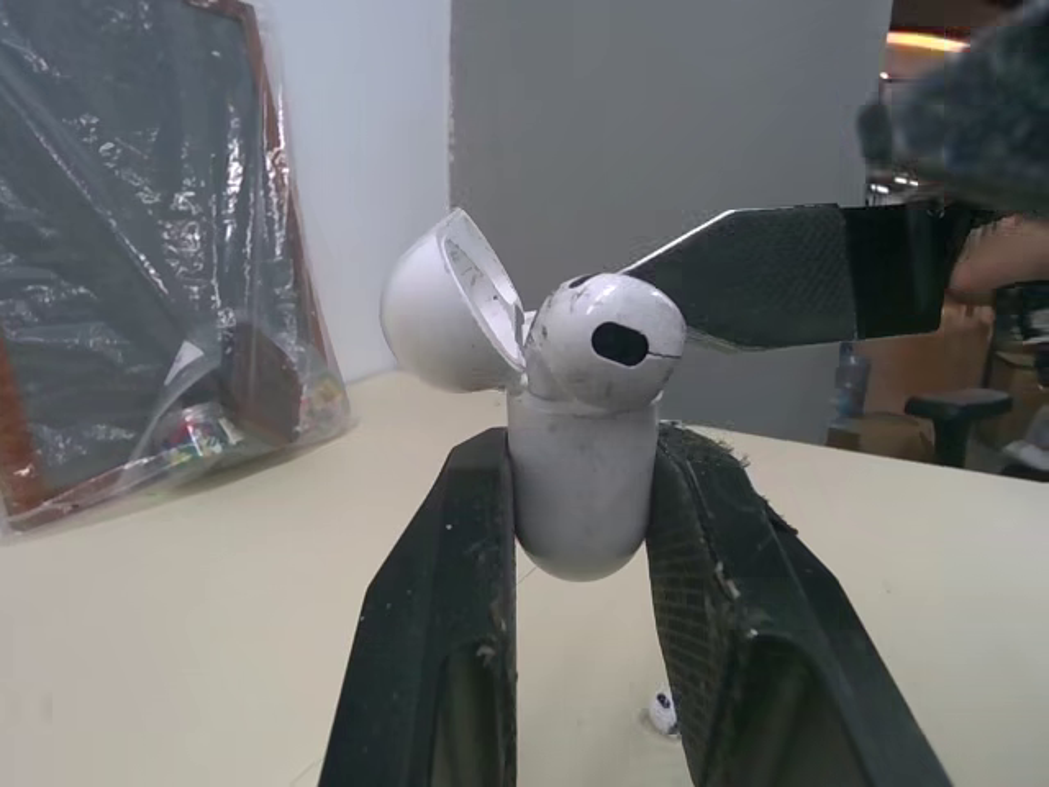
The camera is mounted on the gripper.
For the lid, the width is 0.7 inches.
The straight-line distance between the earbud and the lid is 0.8 inches.
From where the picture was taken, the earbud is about 2.8 inches away.
